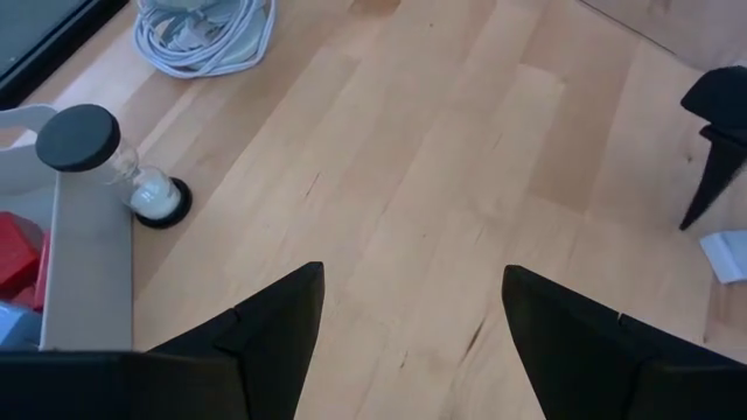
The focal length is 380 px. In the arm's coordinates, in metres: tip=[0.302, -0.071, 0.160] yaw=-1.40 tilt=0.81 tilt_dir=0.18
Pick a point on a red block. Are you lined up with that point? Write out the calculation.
Red block: pixel (19, 231)
Going straight down, the gripper lands at: (395, 349)
Error right in the picture ~ -0.281 m
Error up in the picture ~ 0.081 m
Picture right, in the arm's axes = (cos(yaw), sin(yaw)) = (cos(-1.40), sin(-1.40)) = (0.170, -0.985)
Picture up, in the arm's axes = (-sin(yaw), cos(yaw)) = (0.985, 0.170)
Move = error right * picture right + error up * picture up = -0.281 * (0.170, -0.985) + 0.081 * (0.985, 0.170) = (0.032, 0.291) m
New position = tip + move = (0.302, -0.071) + (0.032, 0.291) = (0.334, 0.220) m
Length of the move = sqrt(0.032**2 + 0.291**2) = 0.293 m
Lined up (within 0.02 m)? 0.293 >= 0.02, so no
